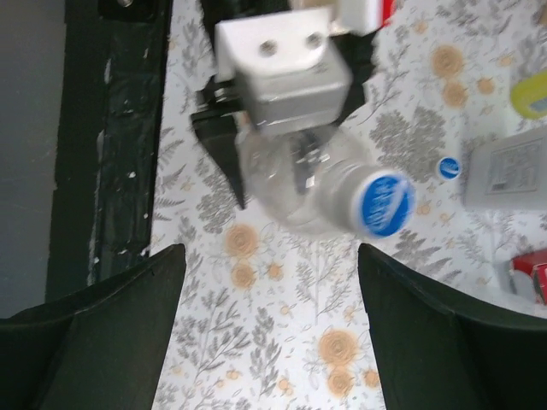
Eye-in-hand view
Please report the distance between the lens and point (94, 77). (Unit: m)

0.407 m

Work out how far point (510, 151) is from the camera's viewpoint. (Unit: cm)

32.3 cm

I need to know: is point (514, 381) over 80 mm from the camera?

nope

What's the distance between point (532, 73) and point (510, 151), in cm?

15.2 cm

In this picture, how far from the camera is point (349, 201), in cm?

12.4 cm

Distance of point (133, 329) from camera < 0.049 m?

nope

